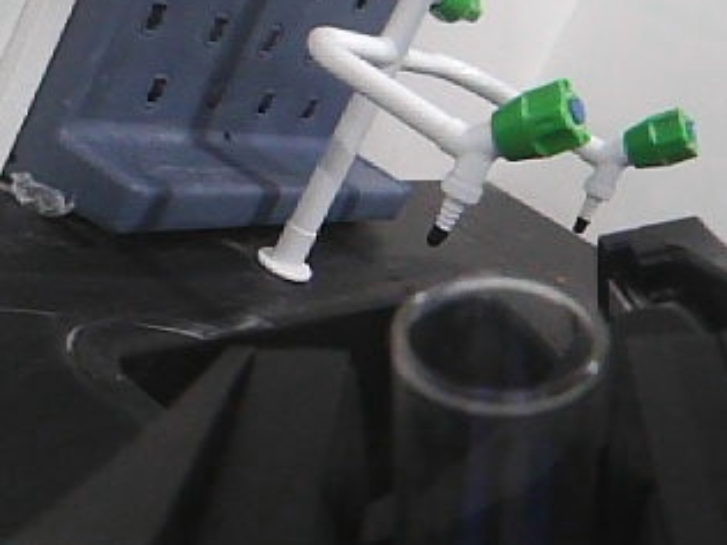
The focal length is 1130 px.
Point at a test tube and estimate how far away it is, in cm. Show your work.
Position in the image: (499, 356)
Opposite edges: (395, 501), (591, 501)
Size in pixels = 591 − 395 = 196 px
Real size ≈ 1.8 cm
Distance from the camera = focal length × real size ÷ size in pixels = 1130 × 1.8 ÷ 196 = 10.4 cm
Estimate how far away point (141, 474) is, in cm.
9.5
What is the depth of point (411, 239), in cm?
108.4
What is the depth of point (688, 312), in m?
0.265
